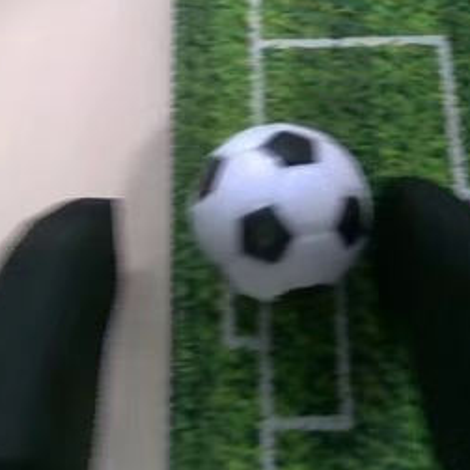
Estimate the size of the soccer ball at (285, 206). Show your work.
Physical span ≈ 2.1 cm
Edges: (195, 231), (365, 185)
Span in the image = sqrt((365 - 195)^2 + (231 - 185)^2) = 176 px
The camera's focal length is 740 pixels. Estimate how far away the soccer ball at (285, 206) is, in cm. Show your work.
Distance = focal length * physical span / span in the image = 740 * 2.1 / 176 = 8.8 cm
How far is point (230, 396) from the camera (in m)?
0.096
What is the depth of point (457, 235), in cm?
7.7
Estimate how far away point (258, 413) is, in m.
0.095
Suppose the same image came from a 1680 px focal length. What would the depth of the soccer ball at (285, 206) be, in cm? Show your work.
Distance = focal length * physical span / span in the image = 1680 * 2.1 / 176 = 20.0 cm
